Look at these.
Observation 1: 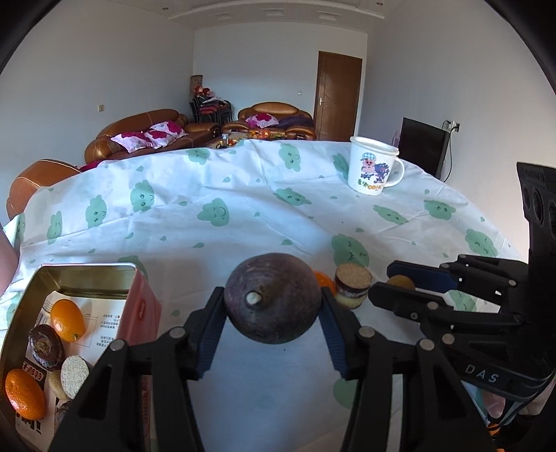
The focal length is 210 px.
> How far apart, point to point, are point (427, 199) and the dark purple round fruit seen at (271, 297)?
39.1 cm
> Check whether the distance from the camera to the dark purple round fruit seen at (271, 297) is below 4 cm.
no
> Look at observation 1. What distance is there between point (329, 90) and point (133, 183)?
433.4 cm
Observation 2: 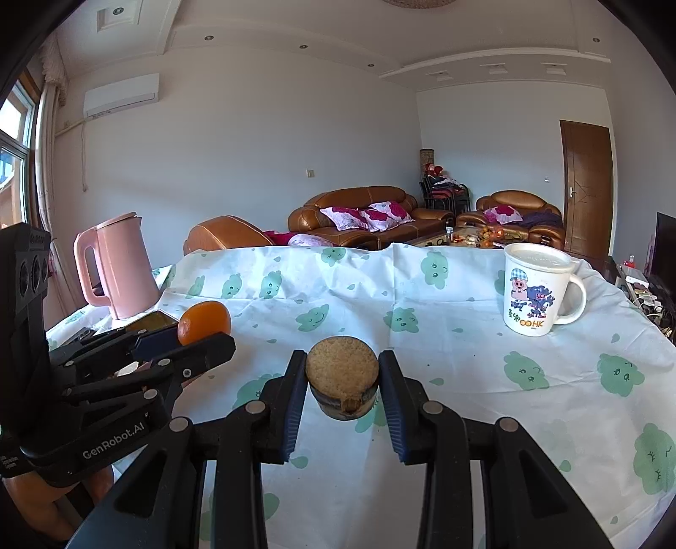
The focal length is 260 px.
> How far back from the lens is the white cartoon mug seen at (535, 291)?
23.0 cm
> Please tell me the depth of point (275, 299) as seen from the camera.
42.5 cm
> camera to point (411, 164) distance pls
396.5 cm
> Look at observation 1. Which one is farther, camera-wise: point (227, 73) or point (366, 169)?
point (227, 73)
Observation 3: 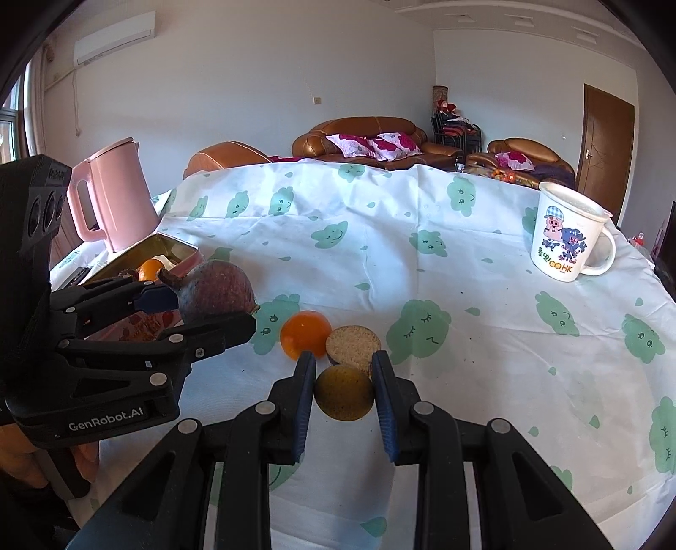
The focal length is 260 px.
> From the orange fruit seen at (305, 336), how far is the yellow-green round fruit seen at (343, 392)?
6.3 cm
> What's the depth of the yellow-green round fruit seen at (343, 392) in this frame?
10.1 cm
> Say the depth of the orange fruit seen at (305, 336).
15.8 cm
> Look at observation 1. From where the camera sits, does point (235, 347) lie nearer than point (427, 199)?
yes
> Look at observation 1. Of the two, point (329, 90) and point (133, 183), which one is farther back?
point (329, 90)
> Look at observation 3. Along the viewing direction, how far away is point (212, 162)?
117.9 cm
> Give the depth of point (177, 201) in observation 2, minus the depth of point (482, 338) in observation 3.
181.3 cm
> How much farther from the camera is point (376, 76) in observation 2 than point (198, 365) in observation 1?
297.4 cm
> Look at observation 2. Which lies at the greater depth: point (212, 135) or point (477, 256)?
point (212, 135)
